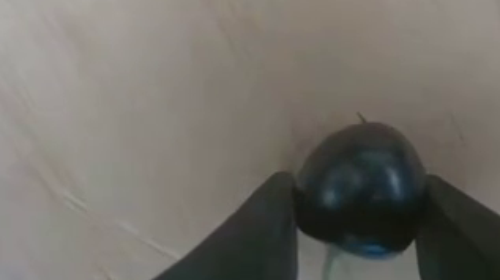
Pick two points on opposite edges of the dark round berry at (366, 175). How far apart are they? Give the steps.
Physical size ≈ 2.6 cm
Edge pixels: (341, 249), (385, 124)
Size in pixels = √((385 - 341)² + (249 - 124)²) = 133 px
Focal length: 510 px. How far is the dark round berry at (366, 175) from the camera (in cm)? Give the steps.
Depth = focal length · physical size / size in pixels = 510 · 2.6 / 133 = 10.0 cm
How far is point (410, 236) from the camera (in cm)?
9.9
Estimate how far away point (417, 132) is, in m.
0.11
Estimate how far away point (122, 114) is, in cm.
10.4
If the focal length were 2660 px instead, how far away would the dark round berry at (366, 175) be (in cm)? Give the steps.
Depth = focal length · physical size / size in pixels = 2660 · 2.6 / 133 = 52.0 cm
